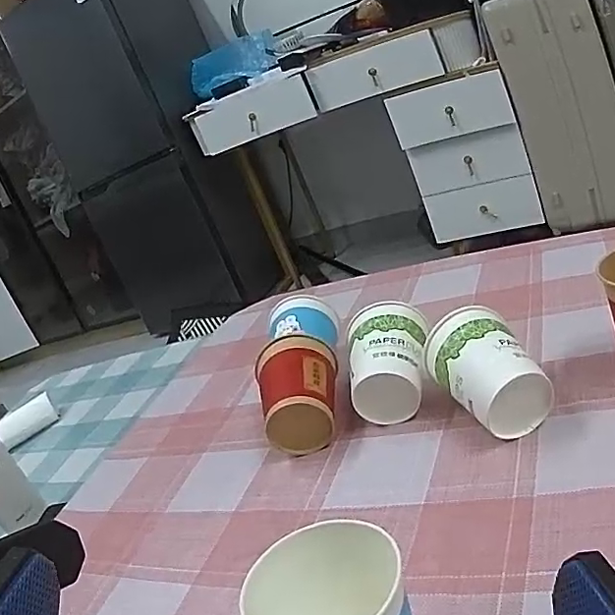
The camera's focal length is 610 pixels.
Hey, how wide's the red cup @ (297, 370)?
59 mm
What's the distance from my viewpoint to the red cup @ (297, 370)?
484 mm
How far apart are the blue cartoon-printed paper cup @ (324, 596) and the red cup @ (297, 370) in real space, point to point?
231 mm
If you measured the red cup @ (297, 370) with a tape, what would you get along its longest side?
102 mm
